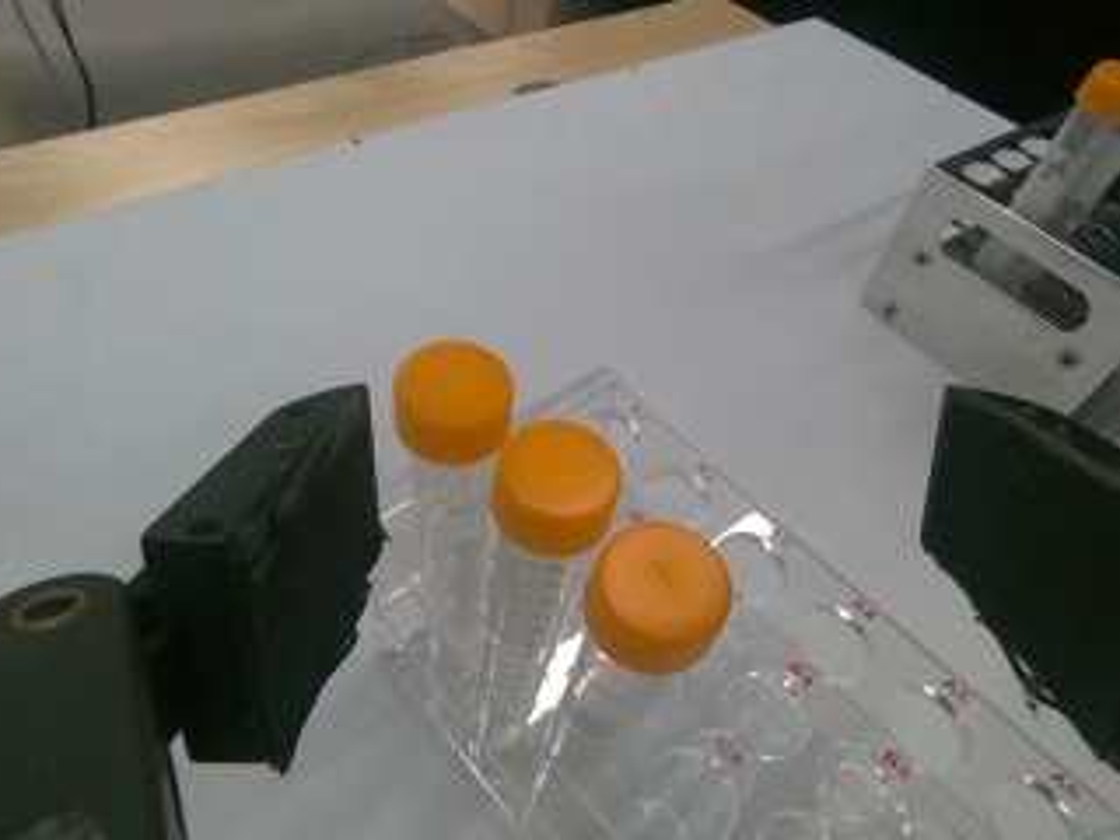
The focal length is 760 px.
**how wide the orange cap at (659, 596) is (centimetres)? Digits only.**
2.0

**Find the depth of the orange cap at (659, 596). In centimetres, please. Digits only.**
11.0

